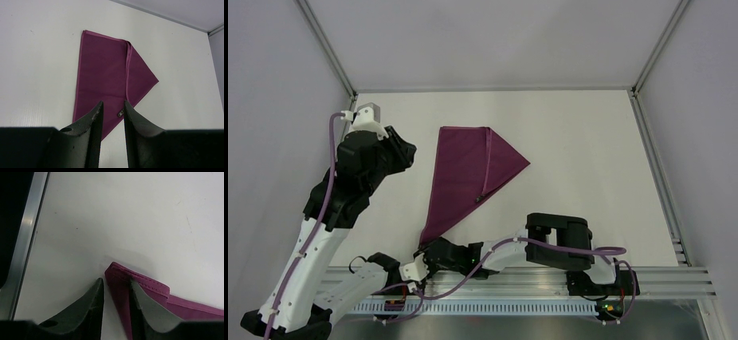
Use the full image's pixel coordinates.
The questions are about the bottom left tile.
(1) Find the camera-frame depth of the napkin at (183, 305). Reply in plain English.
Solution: It's roughly 220 millimetres from the lens.
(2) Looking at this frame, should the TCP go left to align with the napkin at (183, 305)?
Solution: No
